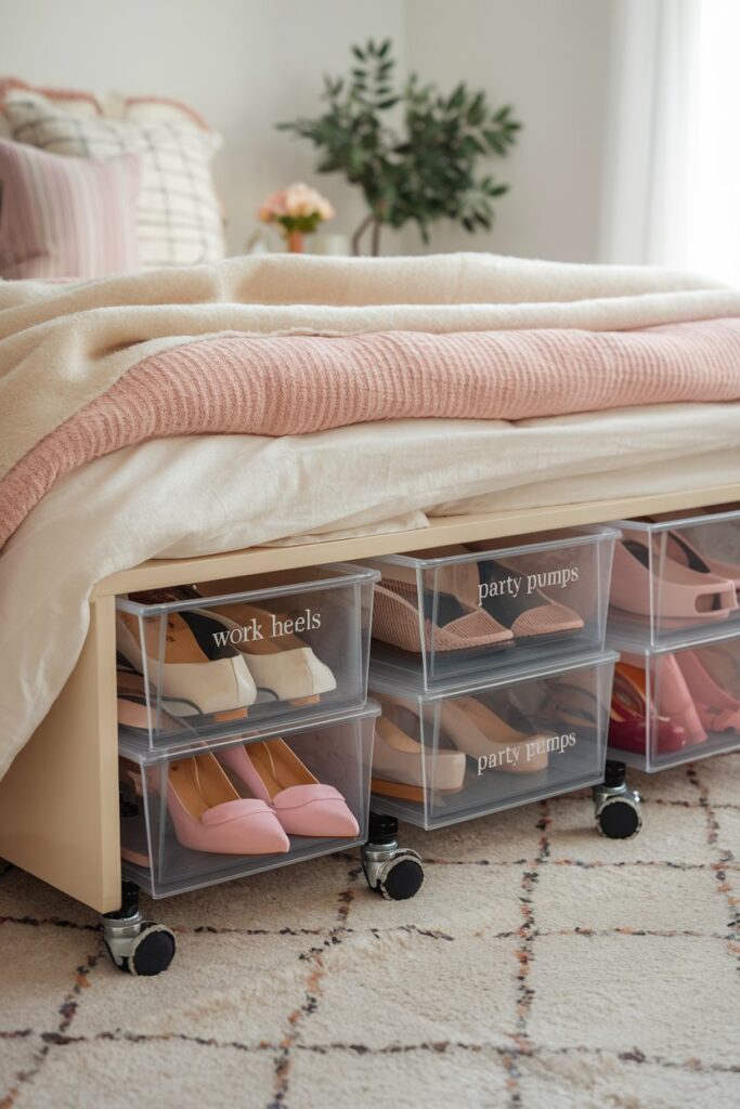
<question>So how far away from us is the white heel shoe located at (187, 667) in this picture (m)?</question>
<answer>1.77m</answer>
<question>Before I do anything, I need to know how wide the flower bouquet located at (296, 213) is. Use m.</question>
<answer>0.14m</answer>
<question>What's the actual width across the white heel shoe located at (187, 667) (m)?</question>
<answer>0.09m</answer>
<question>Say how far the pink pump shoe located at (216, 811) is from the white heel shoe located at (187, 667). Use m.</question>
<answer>0.13m</answer>
